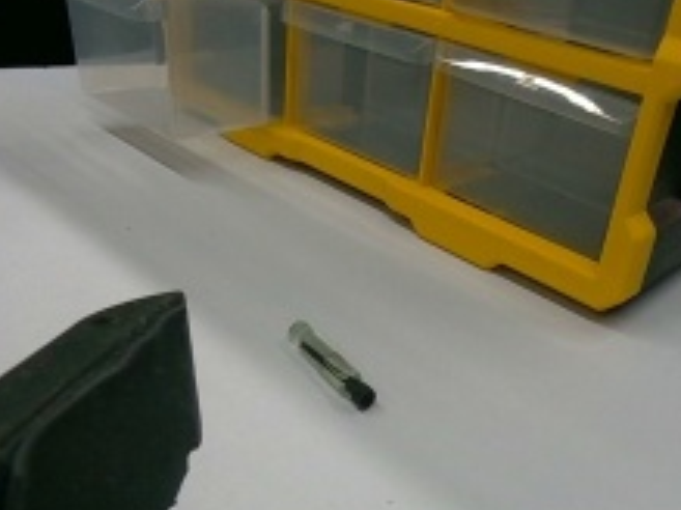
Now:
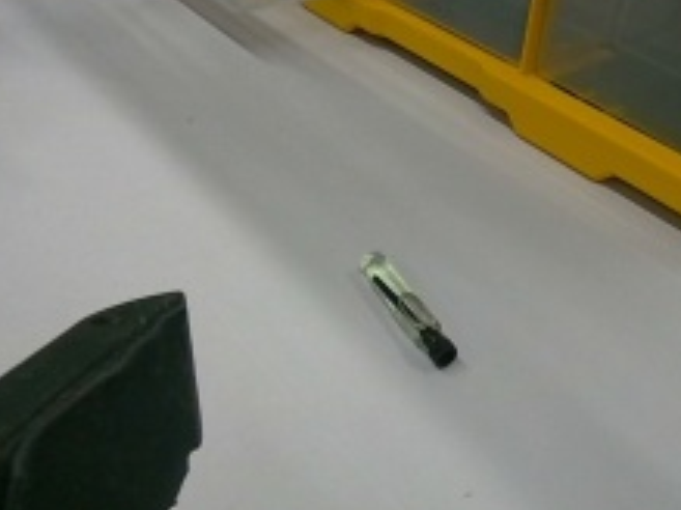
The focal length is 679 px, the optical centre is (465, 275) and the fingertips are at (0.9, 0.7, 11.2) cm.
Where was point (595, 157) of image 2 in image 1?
[485, 249]
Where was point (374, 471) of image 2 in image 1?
[309, 488]
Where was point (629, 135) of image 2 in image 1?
[512, 230]
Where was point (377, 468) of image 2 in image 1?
[311, 485]
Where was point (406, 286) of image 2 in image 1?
[331, 347]
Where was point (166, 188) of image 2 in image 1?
[108, 280]
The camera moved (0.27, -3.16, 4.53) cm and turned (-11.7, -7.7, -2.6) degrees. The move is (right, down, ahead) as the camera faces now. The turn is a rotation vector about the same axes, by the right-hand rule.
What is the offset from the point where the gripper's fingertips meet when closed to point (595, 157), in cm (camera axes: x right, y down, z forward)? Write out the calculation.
Match in image 1: (485, 249)
Lens distortion: small
With the camera's turn undone = (485, 249) rotated by (11.7, 7.7, 2.6) degrees = (584, 109)
Shift in y = 109 - 157 = -48 px
Pixels from centre = 109 - 275 = -166 px
Depth = (focal length * move down - pixels from centre * move ahead) / shift = (679 * (-3.16) - (-166) * 4.53) / (-48) = (-2145.64 - (-751.98)) / (-48) = -1393.66 / (-48) = 29.0 cm
Right of the camera = (x - centre x) * depth / focal length = (595 - 465) * 29.0 / 679 = 5.6 cm
Down from the camera = (y - centre y) * depth / focal length = (157 - 275) * 29.0 / 679 = -5.0 cm
Offset = (right, down, depth) - fingertips = (5.6, -5.0, 29.0) - (0.9, 0.7, 11.2) = (4.7, -5.7, 17.8) cm
Would the fingertips close on that exact spot? no
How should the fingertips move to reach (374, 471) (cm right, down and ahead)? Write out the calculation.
Match in image 1: (309, 488)
Lens distortion: small
With the camera's turn undone = (309, 488) rotated by (11.7, 7.7, 2.6) degrees = (401, 335)
Shift in y = 335 - 471 = -136 px
Pixels from centre = 335 - 275 = 60 px
Depth = (focal length * move down - pixels from centre * move ahead) / shift = (679 * (-3.16) - 60 * 4.53) / (-136) = (-2145.64 - 271.8) / (-136) = -2417.44 / (-136) = 17.8 cm
Right of the camera = (x - centre x) * depth / focal length = (374 - 465) * 17.8 / 679 = -2.4 cm
Down from the camera = (y - centre y) * depth / focal length = (471 - 275) * 17.8 / 679 = 5.1 cm
Offset = (right, down, depth) - fingertips = (-2.4, 5.1, 17.8) - (0.9, 0.7, 11.2) = (-3.3, 4.4, 6.6) cm
Would the fingertips close on that exact spot? no
